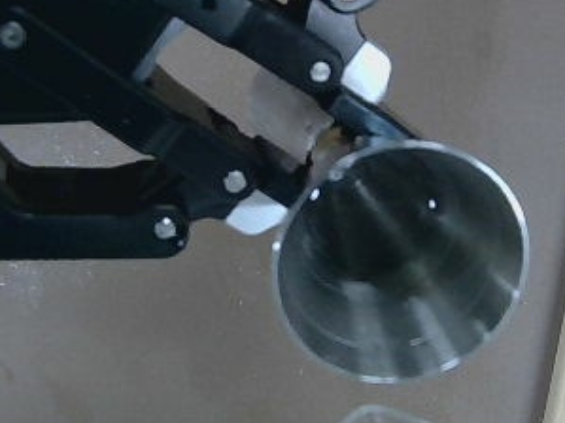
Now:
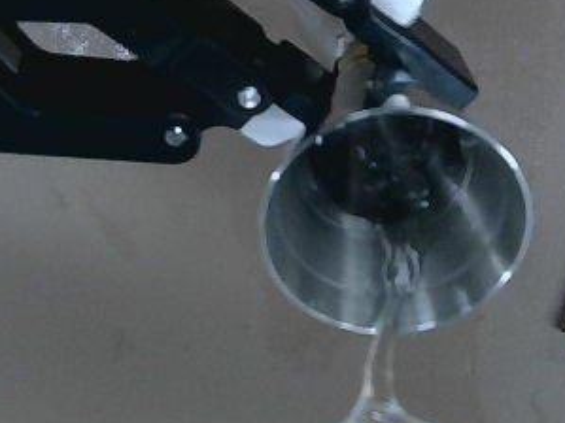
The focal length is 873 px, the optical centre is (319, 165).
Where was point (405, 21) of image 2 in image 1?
[373, 99]
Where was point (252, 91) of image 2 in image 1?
[237, 175]
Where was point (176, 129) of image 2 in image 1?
[165, 220]
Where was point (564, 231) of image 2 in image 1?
[521, 341]
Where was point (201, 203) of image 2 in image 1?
[156, 358]
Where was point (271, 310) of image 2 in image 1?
out of view
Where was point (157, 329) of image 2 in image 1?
out of view
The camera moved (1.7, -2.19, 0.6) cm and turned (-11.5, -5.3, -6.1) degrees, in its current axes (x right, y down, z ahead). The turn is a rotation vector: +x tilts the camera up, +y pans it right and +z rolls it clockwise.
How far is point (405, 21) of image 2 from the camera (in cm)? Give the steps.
Same point in image 1: (373, 99)
Lens distortion: small
Without the rotation = (373, 99) rotated by (11.5, 5.3, 6.1) degrees = (475, -73)
Disparity in y = -73 - 21 = -94 px
Pixels from centre = -73 - 165 = -238 px
Depth = (focal length × move down - pixels from centre × move ahead) / disparity = (873 × (-2.19) - (-238) × 0.6) / (-94) = (-1911.87 - (-142.8)) / (-94) = -1769.07 / (-94) = 18.8 cm
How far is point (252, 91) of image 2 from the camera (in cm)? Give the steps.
Same point in image 1: (237, 175)
Lens distortion: small
Without the rotation = (237, 175) rotated by (11.5, 5.3, 6.1) degrees = (326, -6)
Disparity in y = -6 - 91 = -97 px
Pixels from centre = -6 - 165 = -171 px
Depth = (focal length × move down - pixels from centre × move ahead) / disparity = (873 × (-2.19) - (-171) × 0.6) / (-97) = (-1911.87 - (-102.6)) / (-97) = -1809.27 / (-97) = 18.7 cm
